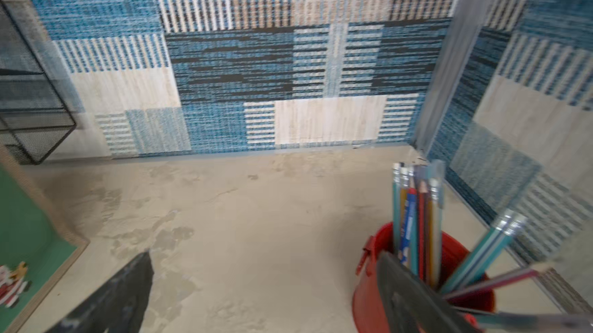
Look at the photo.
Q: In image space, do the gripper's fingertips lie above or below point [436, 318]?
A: The gripper's fingertips appear above point [436, 318] in the 2D image.
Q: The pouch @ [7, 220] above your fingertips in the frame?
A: Yes.
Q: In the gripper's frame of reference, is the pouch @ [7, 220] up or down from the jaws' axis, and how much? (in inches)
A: You'd move 4.8 in down.
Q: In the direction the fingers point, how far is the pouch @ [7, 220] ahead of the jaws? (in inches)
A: 5.8 in or so.
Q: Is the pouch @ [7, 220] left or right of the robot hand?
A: That's left.
